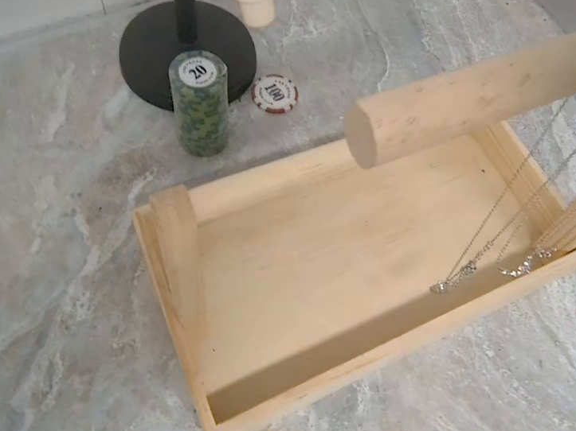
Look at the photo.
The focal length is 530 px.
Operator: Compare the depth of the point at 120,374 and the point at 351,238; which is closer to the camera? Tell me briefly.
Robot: Should be the point at 120,374.
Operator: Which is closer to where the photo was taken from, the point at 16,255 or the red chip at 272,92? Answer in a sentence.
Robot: The point at 16,255 is closest.
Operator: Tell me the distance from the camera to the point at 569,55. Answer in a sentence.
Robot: The point at 569,55 sits about 6 in away.
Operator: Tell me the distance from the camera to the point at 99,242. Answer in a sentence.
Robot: I'd estimate 15 in.
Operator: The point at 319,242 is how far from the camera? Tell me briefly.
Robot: Approximately 15 in.
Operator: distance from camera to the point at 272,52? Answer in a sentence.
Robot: I'd estimate 19 in.
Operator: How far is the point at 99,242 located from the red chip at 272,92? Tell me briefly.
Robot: About 7 in.
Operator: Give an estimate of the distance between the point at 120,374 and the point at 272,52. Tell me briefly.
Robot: Best guess: 11 in.
